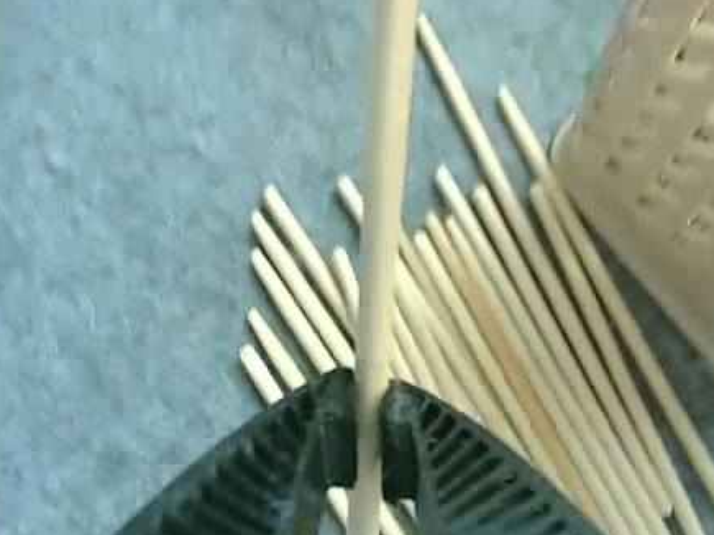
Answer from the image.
Prompt: How long would a straight line from the point at (481,13) to the point at (261,133) be, in cm?
Response: Roughly 9.8 centimetres

Prompt: Along the viewing direction, how far away is the point at (481,13), in cm?
Response: Roughly 28.5 centimetres

Prompt: Distance between the point at (670,343) and the point at (640,302) please
Report lengths in cm.
Response: Roughly 1.7 centimetres

Prompt: How much distance separates the camera from the point at (640,302), in cm?
Response: Roughly 25.6 centimetres

Prompt: Measure the point at (40,209) to the point at (470,291), straight line. Report lengths in cm.
Response: Roughly 15.4 centimetres

Prompt: 10 centimetres — is the point at (261,133) closer than that to the camera?
Response: No

Prompt: Camera distance of the point at (670,343), in cm?
Response: Roughly 25.1 centimetres

Prompt: The point at (184,46) is less than 50 centimetres from camera, true?
Response: Yes

